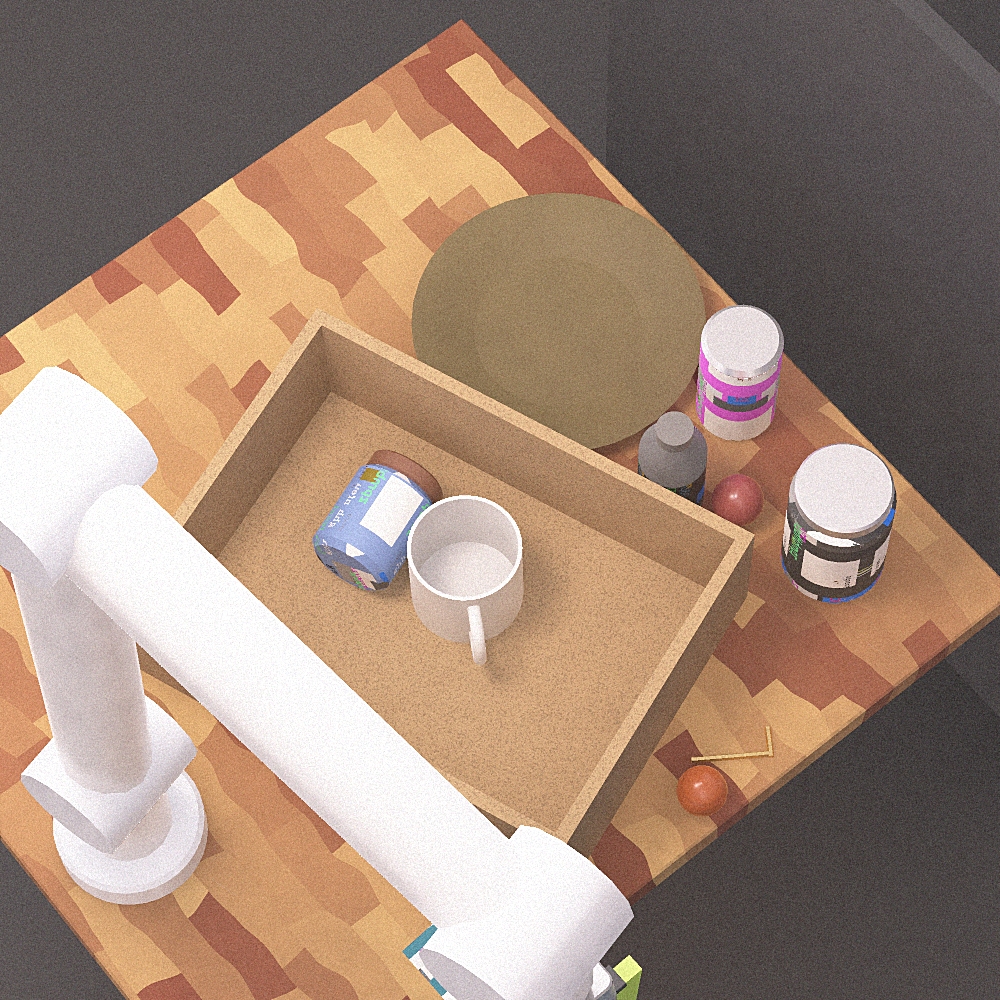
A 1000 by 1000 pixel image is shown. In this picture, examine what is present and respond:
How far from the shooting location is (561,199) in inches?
110.99

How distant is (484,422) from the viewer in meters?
2.647

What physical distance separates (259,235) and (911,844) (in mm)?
1000

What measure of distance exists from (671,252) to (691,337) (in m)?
0.082

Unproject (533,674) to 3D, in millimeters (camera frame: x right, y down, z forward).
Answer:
(27, 140, 2655)

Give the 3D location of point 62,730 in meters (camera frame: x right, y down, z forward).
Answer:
(-0.304, 0.160, 2.309)

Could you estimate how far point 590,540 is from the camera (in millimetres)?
2704

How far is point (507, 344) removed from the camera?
278.1 centimetres

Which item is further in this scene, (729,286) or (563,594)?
(729,286)

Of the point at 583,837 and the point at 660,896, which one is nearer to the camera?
the point at 583,837

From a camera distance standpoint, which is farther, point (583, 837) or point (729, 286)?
point (729, 286)

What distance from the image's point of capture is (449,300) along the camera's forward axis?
2790 mm

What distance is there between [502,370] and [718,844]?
784mm

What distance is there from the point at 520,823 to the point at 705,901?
901mm

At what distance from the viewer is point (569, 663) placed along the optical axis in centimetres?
265.9

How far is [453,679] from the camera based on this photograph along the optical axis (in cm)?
265.5

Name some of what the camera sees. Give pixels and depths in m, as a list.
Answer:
- plate [563, 314]: 2.793 m
- mug [466, 570]: 2.691 m

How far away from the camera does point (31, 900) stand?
3.356 meters
